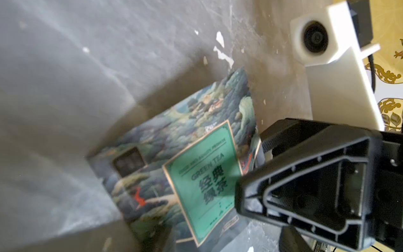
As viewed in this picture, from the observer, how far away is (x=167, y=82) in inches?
3.90

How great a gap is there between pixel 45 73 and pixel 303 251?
0.320 feet

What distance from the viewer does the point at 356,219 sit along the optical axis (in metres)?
0.110

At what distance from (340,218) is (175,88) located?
4.35 inches

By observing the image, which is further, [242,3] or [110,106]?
[242,3]

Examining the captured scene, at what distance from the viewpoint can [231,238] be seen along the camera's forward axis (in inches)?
6.01

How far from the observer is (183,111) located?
10.4 centimetres

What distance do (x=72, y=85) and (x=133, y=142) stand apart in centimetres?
2.8

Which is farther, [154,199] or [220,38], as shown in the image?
[220,38]

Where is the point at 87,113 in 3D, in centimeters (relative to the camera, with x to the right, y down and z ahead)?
(-3.7, -0.4, 7.4)

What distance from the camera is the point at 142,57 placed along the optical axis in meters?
0.088

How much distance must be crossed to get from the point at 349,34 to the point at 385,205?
0.095 m

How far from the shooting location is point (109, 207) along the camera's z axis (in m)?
0.082

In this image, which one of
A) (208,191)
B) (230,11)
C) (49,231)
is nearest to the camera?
(49,231)

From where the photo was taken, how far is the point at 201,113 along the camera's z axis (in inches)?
4.41

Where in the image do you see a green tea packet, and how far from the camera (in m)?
(201, 184), 0.113 m

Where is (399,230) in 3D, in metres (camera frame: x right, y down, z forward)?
(0.110, 0.054, 0.110)

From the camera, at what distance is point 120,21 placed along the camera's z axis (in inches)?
3.17
